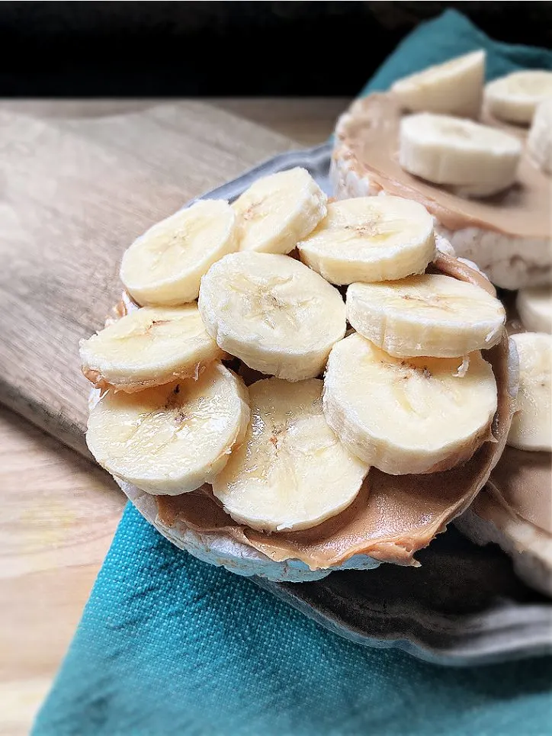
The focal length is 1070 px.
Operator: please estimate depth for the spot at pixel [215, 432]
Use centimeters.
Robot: 21.6 centimeters.
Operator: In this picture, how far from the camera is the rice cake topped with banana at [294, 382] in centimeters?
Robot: 23.1 centimeters.
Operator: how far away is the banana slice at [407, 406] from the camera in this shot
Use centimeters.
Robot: 21.6 centimeters.
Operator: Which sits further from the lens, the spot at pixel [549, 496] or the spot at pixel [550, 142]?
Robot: The spot at pixel [550, 142].
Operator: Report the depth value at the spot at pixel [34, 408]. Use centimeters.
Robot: 27.8 centimeters.
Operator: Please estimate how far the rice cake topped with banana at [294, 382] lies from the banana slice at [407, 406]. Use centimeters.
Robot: 2.8 centimeters.
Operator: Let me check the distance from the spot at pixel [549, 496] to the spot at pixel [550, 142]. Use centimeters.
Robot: 14.3 centimeters.
